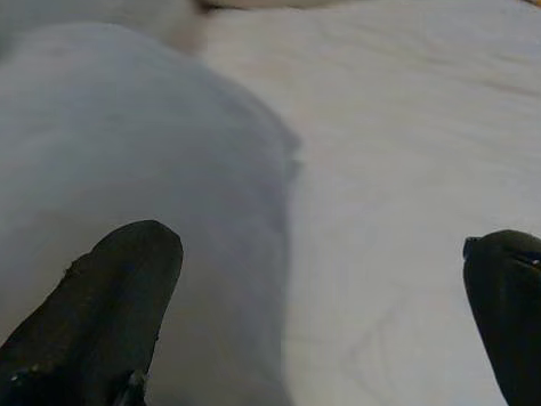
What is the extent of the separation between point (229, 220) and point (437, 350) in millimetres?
171

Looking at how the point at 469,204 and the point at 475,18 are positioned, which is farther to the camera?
the point at 475,18

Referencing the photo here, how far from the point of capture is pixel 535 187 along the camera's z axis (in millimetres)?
430

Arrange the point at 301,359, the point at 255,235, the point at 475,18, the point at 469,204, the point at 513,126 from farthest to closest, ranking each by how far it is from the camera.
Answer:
1. the point at 475,18
2. the point at 513,126
3. the point at 469,204
4. the point at 301,359
5. the point at 255,235

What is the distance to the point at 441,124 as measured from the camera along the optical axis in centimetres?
54.5

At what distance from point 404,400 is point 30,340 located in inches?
10.34

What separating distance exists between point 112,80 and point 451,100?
0.457 m

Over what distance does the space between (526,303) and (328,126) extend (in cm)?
50.3

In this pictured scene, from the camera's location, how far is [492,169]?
46.2 cm

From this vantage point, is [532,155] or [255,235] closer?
[255,235]

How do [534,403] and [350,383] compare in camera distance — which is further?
[350,383]

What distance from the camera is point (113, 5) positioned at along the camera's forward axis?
0.480 metres

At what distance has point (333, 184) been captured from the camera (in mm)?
465

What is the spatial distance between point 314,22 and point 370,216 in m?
0.598

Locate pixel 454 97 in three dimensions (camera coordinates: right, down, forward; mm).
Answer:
(241, -138, 600)

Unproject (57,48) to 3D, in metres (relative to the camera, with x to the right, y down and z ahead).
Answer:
(-0.130, -0.094, 0.287)

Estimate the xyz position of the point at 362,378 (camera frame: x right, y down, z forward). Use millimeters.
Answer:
(59, 112, 291)

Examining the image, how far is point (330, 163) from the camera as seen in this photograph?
497 millimetres

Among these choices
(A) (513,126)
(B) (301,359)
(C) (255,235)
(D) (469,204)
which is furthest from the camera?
(A) (513,126)

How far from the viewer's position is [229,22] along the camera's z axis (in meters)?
0.946

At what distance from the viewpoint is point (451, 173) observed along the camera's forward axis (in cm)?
46.1

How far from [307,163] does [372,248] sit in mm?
147

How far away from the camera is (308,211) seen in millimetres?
435
